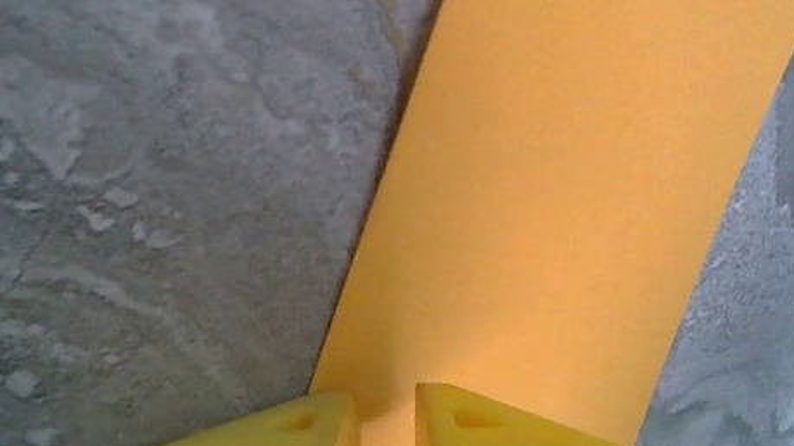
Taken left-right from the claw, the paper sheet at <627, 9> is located four centimetres right.
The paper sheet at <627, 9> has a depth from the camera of ten centimetres.
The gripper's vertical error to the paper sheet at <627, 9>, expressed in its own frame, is five centimetres up.
